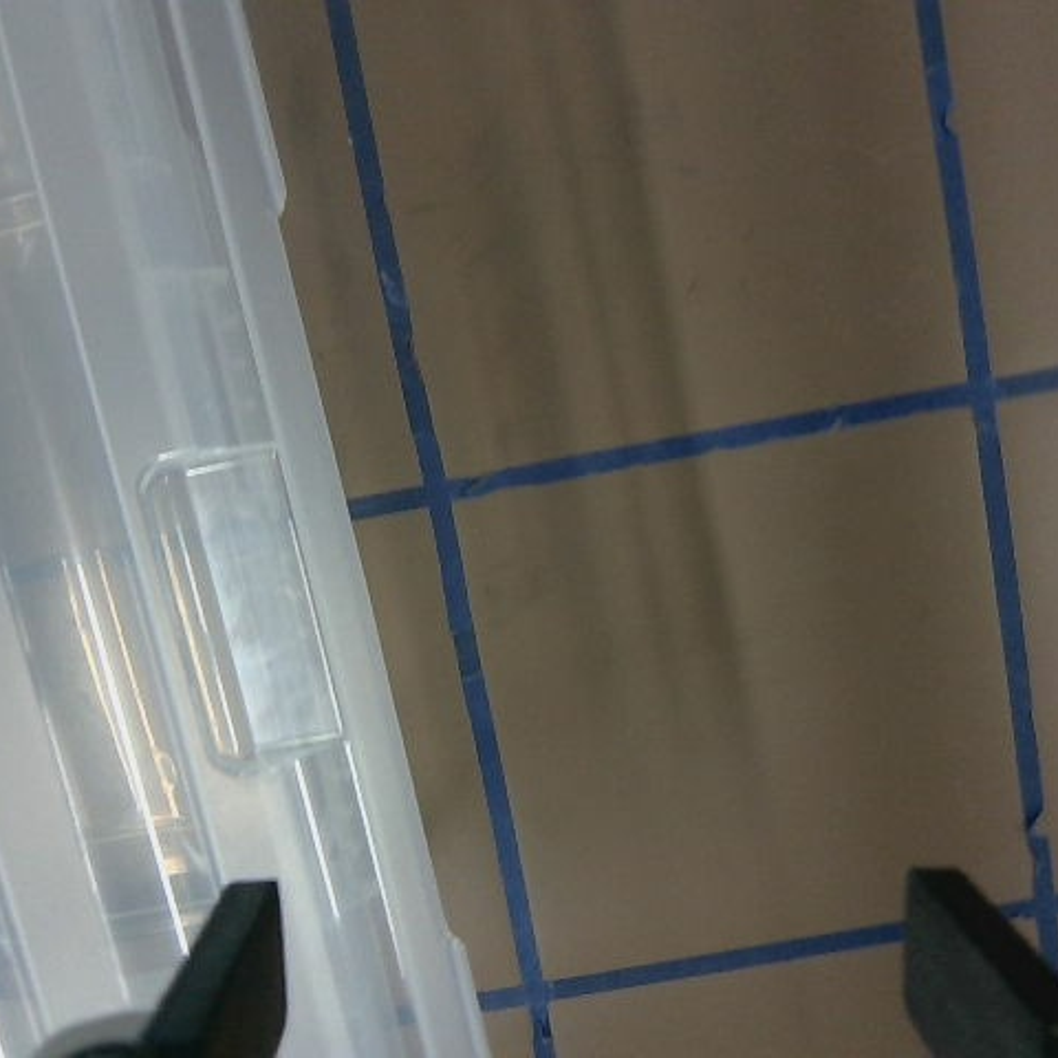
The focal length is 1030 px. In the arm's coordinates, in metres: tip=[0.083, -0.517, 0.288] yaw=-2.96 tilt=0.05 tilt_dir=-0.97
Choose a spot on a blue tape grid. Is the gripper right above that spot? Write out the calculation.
Blue tape grid: at (984, 391)
Spot straight below the gripper: (554, 616)
Error right in the picture ≈ 0.185 m
Error up in the picture ≈ 0.094 m
Picture right, in the arm's axes = (cos(yaw), sin(yaw)) = (cos(-2.96), sin(-2.96)) = (-0.984, -0.181)
Picture up, in the arm's axes = (-sin(yaw), cos(yaw)) = (0.181, -0.984)
Move = error right × picture right + error up × picture up = 0.185 × (-0.984, -0.181) + 0.094 × (0.181, -0.984) = (-0.165, -0.126) m
Target = tip + move = (0.083, -0.517) + (-0.165, -0.126) = (-0.082, -0.643) m
Distance to move = √((-0.165)² + (-0.126)²) = 0.208 m
Lined up (within 0.02 m)? 0.208 ≥ 0.02, so no
